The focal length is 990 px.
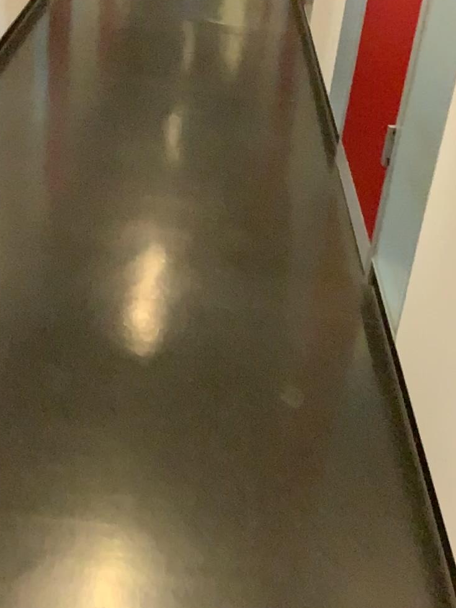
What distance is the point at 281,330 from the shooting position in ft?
9.01

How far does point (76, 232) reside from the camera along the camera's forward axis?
3.11m

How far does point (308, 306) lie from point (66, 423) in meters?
0.87

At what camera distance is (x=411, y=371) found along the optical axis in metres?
2.37

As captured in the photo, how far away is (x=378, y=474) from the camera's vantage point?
7.39 feet

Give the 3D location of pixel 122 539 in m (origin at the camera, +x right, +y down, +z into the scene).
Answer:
(-0.21, 0.47, 2.00)

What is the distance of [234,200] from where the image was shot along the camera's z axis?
347cm

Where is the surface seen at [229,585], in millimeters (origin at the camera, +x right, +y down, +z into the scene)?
(4, 540, 1925)

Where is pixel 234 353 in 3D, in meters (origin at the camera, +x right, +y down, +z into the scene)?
(0.02, 0.13, 2.62)

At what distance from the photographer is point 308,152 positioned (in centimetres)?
394

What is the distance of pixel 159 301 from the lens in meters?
2.80

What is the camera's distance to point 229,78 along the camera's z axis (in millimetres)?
4684

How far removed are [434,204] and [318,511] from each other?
0.74 metres

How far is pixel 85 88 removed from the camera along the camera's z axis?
4318 mm
